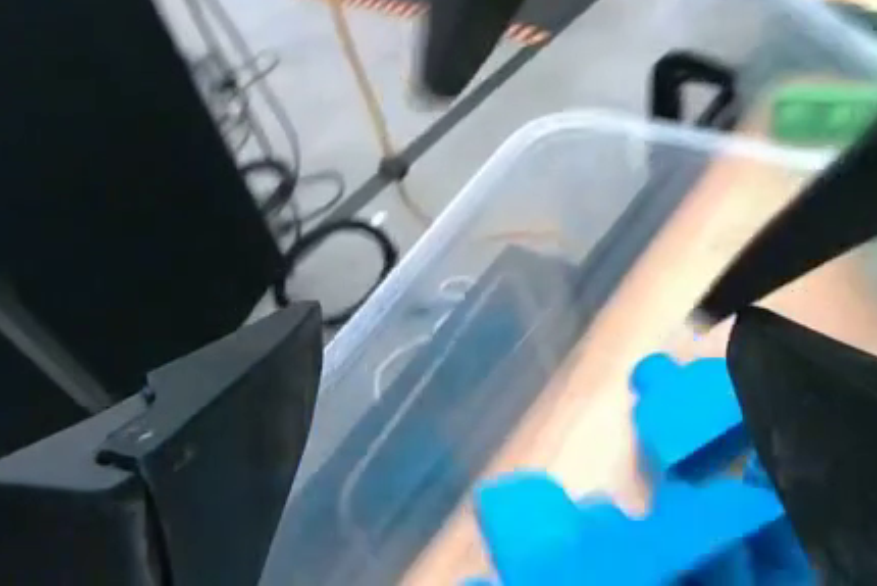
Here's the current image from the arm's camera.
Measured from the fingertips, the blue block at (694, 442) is 190 millimeters away.
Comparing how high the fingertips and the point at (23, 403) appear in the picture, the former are higher.
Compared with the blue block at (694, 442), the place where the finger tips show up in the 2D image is higher.
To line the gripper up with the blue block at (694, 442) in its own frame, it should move 81 millimeters to the right and 118 millimeters down.
